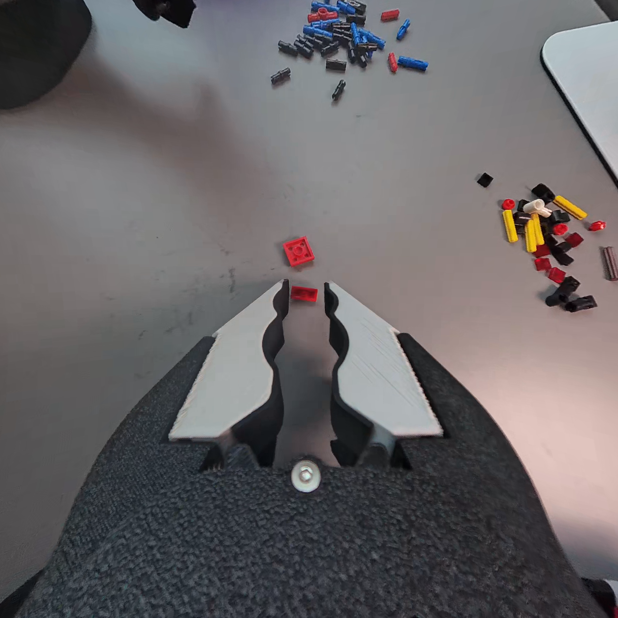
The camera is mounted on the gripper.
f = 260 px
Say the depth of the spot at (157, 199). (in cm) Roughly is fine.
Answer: Looks like 17 centimeters.
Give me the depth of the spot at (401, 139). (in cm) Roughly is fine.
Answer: It's roughly 19 centimeters from the lens.
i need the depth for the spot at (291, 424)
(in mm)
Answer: 146 millimeters or so.
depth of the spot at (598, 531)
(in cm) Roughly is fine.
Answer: That's 14 centimeters.
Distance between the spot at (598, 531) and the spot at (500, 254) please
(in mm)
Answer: Straight line: 165 millimeters.
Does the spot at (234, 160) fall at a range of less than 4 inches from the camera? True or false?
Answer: False
